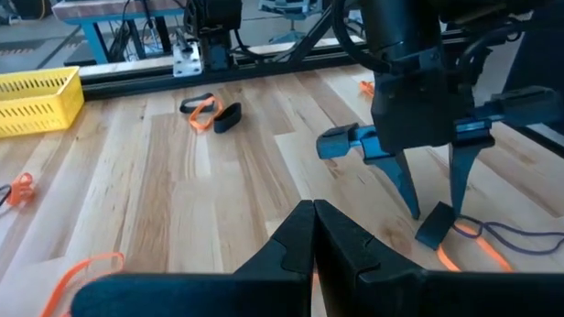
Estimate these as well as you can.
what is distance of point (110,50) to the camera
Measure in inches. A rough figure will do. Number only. 61
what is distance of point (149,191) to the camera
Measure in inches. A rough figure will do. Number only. 13
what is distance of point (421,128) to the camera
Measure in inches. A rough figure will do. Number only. 8
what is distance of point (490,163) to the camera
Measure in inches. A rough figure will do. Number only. 13
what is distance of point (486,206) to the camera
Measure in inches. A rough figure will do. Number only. 11
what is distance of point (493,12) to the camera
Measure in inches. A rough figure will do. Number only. 7
